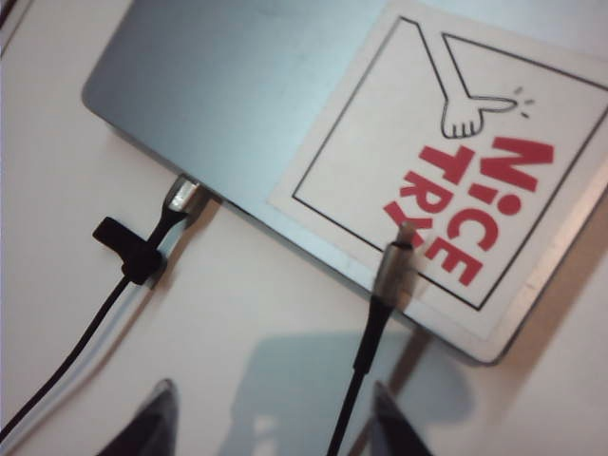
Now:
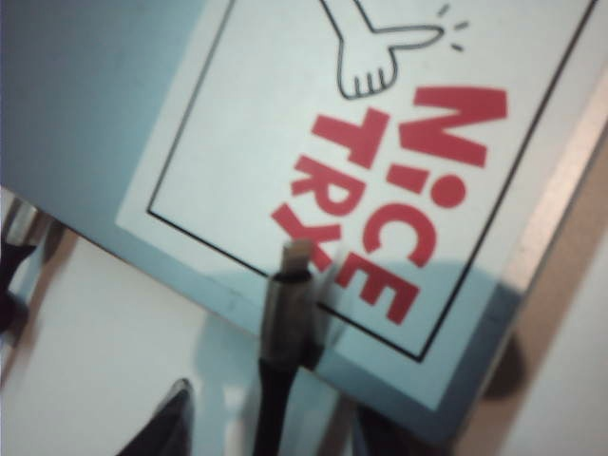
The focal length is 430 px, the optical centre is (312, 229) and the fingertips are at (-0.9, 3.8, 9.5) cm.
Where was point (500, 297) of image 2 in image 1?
[536, 274]
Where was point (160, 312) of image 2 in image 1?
[277, 272]
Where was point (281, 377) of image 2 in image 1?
[385, 311]
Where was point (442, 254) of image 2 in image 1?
[501, 243]
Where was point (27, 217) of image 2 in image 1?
[187, 191]
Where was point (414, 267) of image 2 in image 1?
[481, 250]
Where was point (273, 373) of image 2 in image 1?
[381, 306]
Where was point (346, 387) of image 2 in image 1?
[425, 322]
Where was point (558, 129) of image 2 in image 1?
[583, 174]
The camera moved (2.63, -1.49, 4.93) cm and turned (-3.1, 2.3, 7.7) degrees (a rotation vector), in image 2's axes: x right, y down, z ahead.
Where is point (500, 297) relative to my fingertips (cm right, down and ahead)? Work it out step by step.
Same point in image 1: (536, 274)
Lens distortion: small
Without the rotation = (536, 274) rotated by (3.1, -2.3, -7.7) degrees = (516, 221)
Parallax in y = 221 − 297 = -76 px
Pixels from centre = 221 − 229 = -8 px
Depth = (focal length × move down − pixels from centre × move ahead) / parallax = (430 × (-1.49) − (-8) × 4.93) / (-76) = (-640.7 − (-39.44)) / (-76) = -601.26 / (-76) = 7.9 cm
Right of the camera = (x − centre x) × depth / focal length = (500 − 312) × 7.9 / 430 = 3.5 cm
Down from the camera = (y − centre y) × depth / focal length = (297 − 229) × 7.9 / 430 = 1.2 cm
From the fingertips = (right, down, depth) − fingertips = (3.5, 1.2, 7.9) − (-0.9, 3.8, 9.5) = (4.4, -2.6, -1.6) cm
Is that point where the fingertips would close? no
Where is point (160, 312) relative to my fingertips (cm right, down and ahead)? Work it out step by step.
Same point in image 1: (277, 272)
Lens distortion: small
Without the rotation = (277, 272) rotated by (3.1, -2.3, -7.7) degrees = (264, 254)
Parallax in x = 264 − 160 = 104 px
Pixels from centre = 264 − 312 = -48 px
Depth = (focal length × move right − pixels from centre × move ahead) / parallax = (430 × 2.63 − (-48) × 4.93) / 104 = (1130.9 − (-236.64)) / 104 = 1367.54 / 104 = 13.1 cm
Right of the camera = (x − centre x) × depth / focal length = (160 − 312) × 13.1 / 430 = -4.6 cm
Down from the camera = (y − centre y) × depth / focal length = (312 − 229) × 13.1 / 430 = 2.5 cm
From the fingertips = (right, down, depth) − fingertips = (-4.6, 2.5, 13.1) − (-0.9, 3.8, 9.5) = (-3.7, -1.3, 3.6) cm
Is that point where the fingertips would close? no
